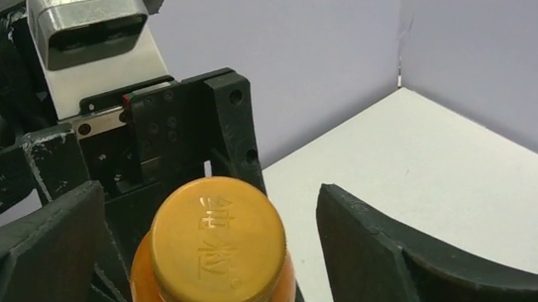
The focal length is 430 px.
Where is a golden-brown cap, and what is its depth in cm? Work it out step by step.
Location: (216, 227)
Opposite edges: (151, 250), (285, 250)
Size in pixels = 285 - 151 = 134 px
Real size: about 3.8 cm
Distance from the camera = focal length * real size / size in pixels = 430 * 3.8 / 134 = 12.2 cm
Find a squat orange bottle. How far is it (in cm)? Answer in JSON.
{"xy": [231, 261], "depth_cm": 11.8}
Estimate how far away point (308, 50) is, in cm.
81.5
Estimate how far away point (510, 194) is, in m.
0.705
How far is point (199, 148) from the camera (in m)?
0.228
